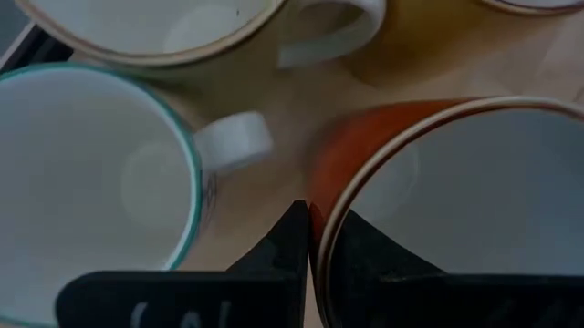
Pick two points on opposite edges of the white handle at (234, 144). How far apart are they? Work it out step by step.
Real size ≈ 2.0 cm
Opposite edges: (225, 117), (242, 167)
Apparent size = √((242 - 225)² + (167 - 117)²) = 53 px
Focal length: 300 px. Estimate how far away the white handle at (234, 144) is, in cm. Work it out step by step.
Distance from the camera = focal length · real size / apparent size = 300 · 2.0 / 53 = 11.3 cm
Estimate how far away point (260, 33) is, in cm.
8.9
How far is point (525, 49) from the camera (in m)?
0.28
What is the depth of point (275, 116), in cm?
20.4
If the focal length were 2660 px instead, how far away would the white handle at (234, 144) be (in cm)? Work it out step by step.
Distance from the camera = focal length · real size / apparent size = 2660 · 2.0 / 53 = 100.4 cm
